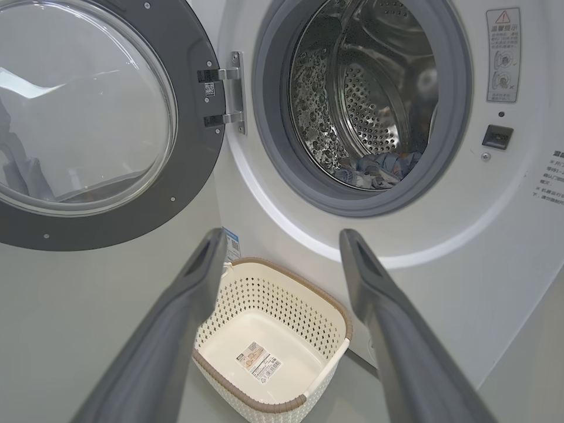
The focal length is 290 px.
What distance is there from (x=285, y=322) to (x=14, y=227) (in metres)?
0.533

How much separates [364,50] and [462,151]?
574mm

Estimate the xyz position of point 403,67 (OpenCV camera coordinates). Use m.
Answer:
(0.289, -0.341, 0.707)

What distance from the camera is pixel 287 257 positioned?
0.600 meters

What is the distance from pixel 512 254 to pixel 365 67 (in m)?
0.645

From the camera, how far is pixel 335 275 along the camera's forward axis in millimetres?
518

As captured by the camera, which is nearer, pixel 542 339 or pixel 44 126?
pixel 44 126

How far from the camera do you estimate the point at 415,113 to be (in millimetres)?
700

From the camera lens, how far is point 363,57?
0.798 metres

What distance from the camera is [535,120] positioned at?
27.3 cm

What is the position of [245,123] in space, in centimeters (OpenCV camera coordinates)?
(-7.0, -17.0, 56.9)

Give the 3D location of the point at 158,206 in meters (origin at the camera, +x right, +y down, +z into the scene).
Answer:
(-0.232, -0.010, 0.535)

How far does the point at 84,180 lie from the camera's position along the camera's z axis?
41.2 centimetres

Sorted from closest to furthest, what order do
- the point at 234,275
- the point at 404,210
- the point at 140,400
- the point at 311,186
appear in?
the point at 140,400 < the point at 404,210 < the point at 311,186 < the point at 234,275

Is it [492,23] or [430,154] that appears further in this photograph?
[430,154]

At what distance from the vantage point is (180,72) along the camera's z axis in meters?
0.474

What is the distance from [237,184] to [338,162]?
0.262 meters

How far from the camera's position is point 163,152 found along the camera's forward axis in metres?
0.443

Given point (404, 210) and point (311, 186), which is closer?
point (404, 210)

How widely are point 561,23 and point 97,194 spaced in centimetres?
55.9

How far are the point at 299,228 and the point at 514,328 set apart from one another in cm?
35.5

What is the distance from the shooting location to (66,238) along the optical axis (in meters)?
0.469

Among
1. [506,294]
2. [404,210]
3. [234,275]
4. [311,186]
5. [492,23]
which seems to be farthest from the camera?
[234,275]
